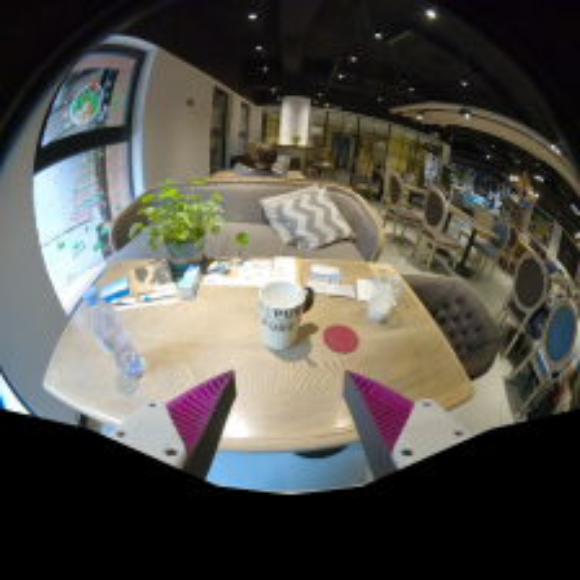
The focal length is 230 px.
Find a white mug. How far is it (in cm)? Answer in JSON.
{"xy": [283, 324], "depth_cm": 43.3}
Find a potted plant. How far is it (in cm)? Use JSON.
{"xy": [185, 221], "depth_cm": 57.1}
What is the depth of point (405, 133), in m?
4.648
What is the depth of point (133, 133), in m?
1.161
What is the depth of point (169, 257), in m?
0.650
